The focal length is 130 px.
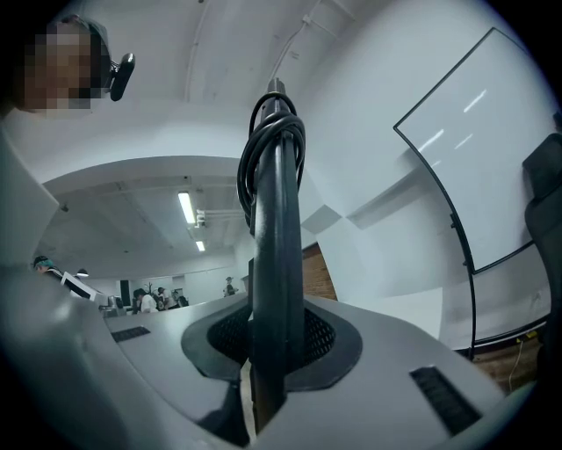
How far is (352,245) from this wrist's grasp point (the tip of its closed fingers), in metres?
1.135

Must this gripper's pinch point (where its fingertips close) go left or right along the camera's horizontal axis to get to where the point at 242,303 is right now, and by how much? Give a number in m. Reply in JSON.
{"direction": "left", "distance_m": 0.019}

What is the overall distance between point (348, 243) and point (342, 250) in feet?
0.340

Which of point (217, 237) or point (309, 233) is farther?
point (217, 237)

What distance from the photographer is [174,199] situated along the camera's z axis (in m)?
2.741

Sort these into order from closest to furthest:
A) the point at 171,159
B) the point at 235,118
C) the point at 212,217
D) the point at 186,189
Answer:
1. the point at 171,159
2. the point at 235,118
3. the point at 186,189
4. the point at 212,217

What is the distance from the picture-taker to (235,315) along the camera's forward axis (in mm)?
72

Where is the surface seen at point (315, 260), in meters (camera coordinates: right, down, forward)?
(0.495, 0.477, 1.743)

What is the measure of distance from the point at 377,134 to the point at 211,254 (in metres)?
6.711

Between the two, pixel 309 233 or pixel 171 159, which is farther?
pixel 309 233

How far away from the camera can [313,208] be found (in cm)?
120.4

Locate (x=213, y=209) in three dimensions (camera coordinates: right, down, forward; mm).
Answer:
(-1782, -438, 3376)

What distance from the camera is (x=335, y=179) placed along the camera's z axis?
115.3 cm

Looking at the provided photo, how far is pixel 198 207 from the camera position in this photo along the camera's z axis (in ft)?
10.131

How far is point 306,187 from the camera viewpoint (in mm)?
1263

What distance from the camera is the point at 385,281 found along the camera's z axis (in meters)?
0.937

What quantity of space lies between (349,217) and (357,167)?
44.9cm

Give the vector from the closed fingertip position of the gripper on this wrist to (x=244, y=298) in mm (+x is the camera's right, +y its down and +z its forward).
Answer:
(-19, 2, -16)

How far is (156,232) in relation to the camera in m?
3.569

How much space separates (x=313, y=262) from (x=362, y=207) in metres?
1.053

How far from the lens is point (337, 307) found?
0.080 meters

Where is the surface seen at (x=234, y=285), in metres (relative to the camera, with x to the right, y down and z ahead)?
(-2.097, 2.804, 5.775)

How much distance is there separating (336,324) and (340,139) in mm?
1410

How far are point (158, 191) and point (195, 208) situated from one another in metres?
0.963

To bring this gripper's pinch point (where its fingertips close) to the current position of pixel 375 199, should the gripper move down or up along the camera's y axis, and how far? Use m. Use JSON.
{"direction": "up", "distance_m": 0.263}

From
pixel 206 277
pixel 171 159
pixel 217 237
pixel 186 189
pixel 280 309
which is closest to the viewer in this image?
pixel 280 309

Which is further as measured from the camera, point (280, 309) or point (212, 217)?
point (212, 217)
